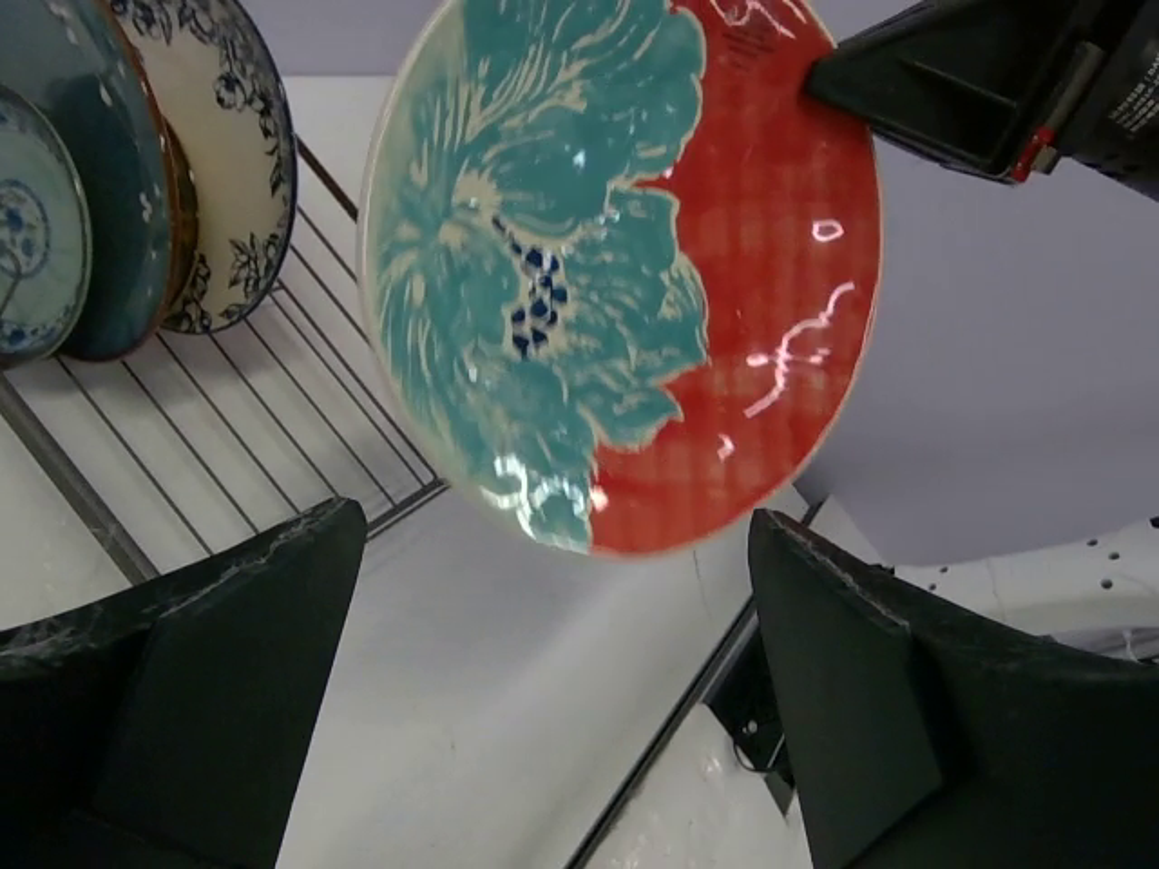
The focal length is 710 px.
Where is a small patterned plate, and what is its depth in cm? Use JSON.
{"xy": [33, 227], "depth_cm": 38.2}
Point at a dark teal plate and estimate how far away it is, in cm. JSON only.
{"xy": [118, 200], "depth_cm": 36.9}
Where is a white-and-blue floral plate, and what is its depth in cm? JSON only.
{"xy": [227, 172], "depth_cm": 40.1}
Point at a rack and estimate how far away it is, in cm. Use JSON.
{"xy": [200, 453], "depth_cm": 45.8}
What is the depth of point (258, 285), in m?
0.409
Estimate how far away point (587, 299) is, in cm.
25.7
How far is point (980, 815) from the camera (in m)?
0.065
